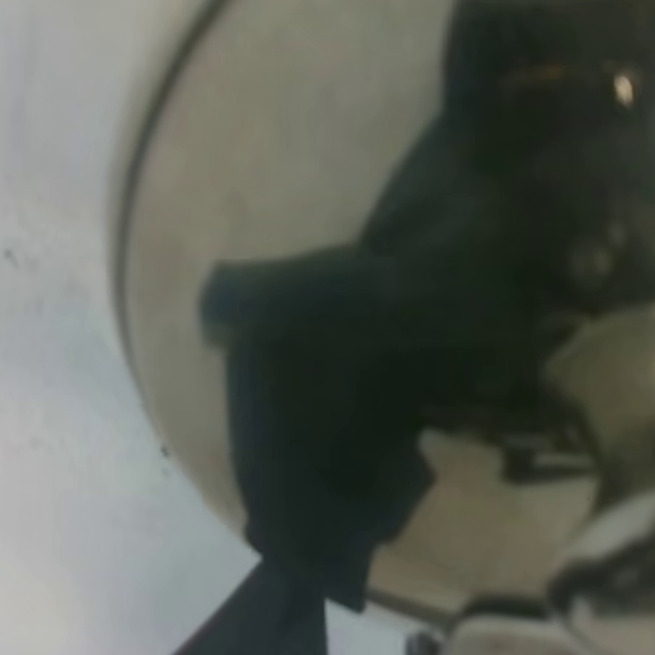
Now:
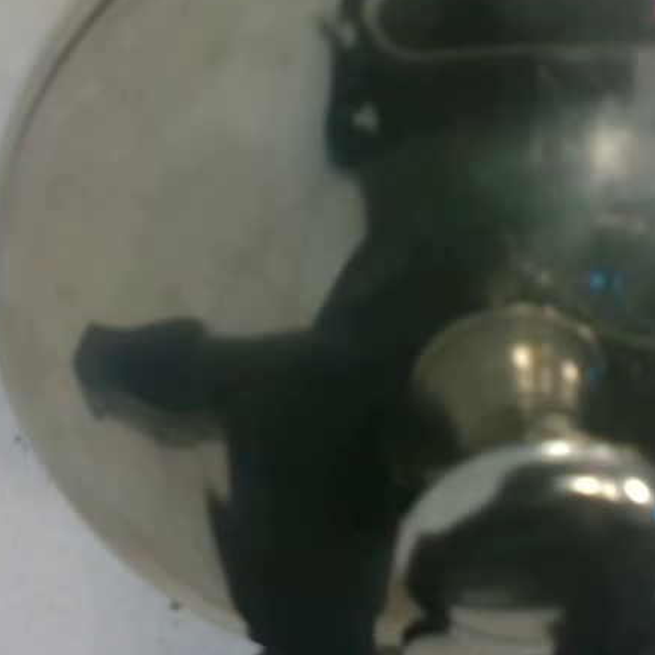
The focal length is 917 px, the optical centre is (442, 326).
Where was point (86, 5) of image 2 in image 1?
out of view
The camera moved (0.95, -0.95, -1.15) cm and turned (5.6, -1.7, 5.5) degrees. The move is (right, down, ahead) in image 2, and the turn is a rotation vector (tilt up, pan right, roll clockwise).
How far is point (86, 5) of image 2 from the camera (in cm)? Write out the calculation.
In image 1: out of view, so can't triangulate
Depth by eye: about 15.8 cm
